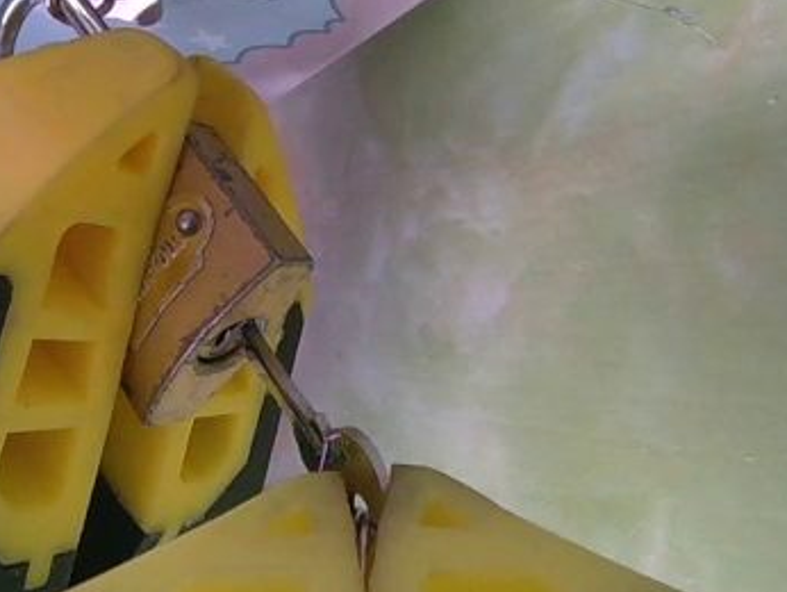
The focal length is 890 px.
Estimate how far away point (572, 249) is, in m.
0.148
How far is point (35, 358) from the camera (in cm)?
10.2
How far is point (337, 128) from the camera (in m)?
0.220
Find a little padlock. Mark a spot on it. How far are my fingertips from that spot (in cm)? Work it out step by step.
Where the fingertips would meet: pixel (364, 521), depth ~ 9.3 cm
Little padlock: pixel (199, 292), depth ~ 10.4 cm
Ahead = object depth - fingertip depth = 10.4 - 9.3 = 1.1 cm
Right of the fingertips ~ -1.9 cm
Down from the fingertips ~ -2.3 cm
Distance = sqrt(ahead**2 + right**2 + down**2) = sqrt(1.1**2 + (-1.9)**2 + (-2.3)**2) = 3.2 cm
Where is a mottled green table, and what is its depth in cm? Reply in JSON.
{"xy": [706, 199], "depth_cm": 12.6}
